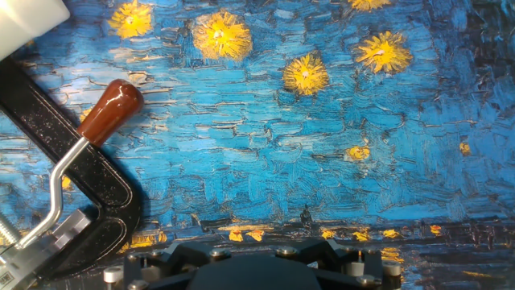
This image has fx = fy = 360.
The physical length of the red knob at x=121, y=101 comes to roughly 7 cm.
